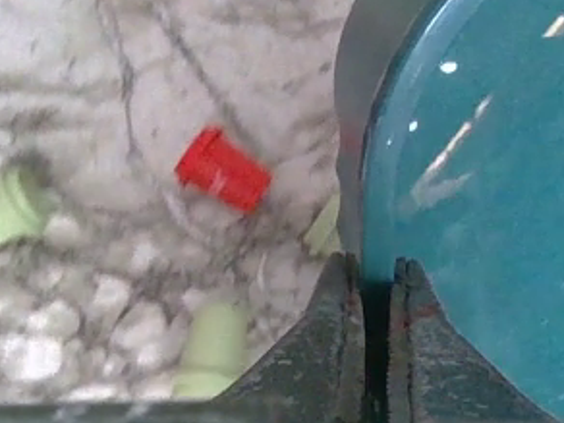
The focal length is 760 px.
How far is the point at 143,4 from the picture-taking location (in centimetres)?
44.8

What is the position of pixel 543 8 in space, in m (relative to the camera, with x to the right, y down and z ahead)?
(0.063, -0.049, 0.174)

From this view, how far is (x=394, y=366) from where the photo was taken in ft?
0.303

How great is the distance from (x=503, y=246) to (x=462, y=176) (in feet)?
0.088

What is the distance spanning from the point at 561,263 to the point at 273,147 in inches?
9.05

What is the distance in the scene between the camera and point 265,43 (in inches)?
17.30

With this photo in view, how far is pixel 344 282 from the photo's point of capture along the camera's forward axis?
12.6 centimetres

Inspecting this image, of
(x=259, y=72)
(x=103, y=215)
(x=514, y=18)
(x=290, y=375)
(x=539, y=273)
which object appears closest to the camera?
(x=290, y=375)

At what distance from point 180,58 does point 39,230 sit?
0.123 meters

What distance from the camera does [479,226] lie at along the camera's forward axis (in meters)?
0.199

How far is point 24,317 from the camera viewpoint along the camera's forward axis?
1.278 ft

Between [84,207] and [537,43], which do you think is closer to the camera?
[537,43]

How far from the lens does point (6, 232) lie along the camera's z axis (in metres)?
0.381

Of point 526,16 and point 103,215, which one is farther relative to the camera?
point 103,215

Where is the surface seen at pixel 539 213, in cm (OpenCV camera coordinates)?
(7.1, 0.1, 20.1)

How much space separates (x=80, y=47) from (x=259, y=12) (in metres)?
0.102

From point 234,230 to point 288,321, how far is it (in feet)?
0.182

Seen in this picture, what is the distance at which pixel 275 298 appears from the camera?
391 mm

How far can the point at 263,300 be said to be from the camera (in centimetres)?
39.0

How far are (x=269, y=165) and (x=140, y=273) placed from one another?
8.7cm

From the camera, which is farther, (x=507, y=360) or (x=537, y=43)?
(x=507, y=360)

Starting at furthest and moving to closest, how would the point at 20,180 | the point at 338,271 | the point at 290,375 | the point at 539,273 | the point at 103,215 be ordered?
the point at 103,215, the point at 20,180, the point at 539,273, the point at 338,271, the point at 290,375

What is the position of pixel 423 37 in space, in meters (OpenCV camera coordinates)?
(0.021, -0.026, 0.112)
